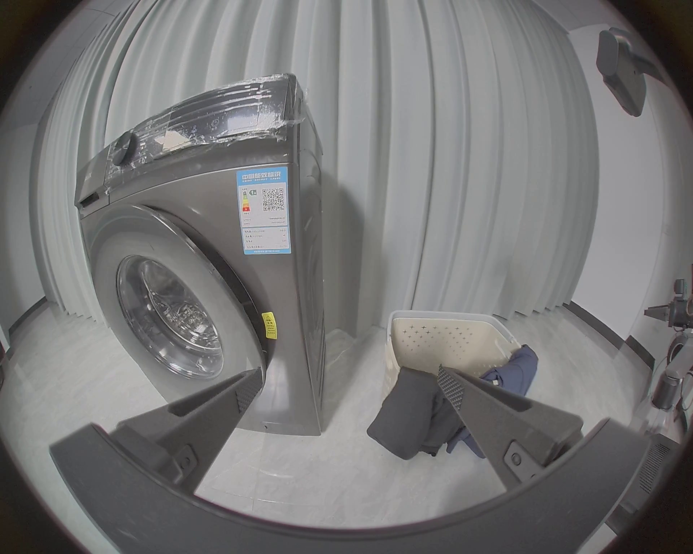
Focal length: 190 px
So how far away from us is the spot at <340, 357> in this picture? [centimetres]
Seen from the camera, the spot at <340, 357> lies at a depth of 81.5 centimeters.

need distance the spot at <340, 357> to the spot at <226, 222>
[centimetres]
Straight-line distance, the spot at <340, 357> to the spot at <226, 222>: 75.7 centimeters.

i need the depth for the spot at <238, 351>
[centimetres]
The distance from the camera to the spot at <238, 351> is 25.9 centimeters.

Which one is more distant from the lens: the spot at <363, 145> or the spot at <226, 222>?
Of the spot at <363, 145> and the spot at <226, 222>, the one with the larger depth is the spot at <363, 145>.

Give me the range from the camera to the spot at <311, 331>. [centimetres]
From where the picture was taken, the spot at <311, 331> is about 34.5 centimeters away.

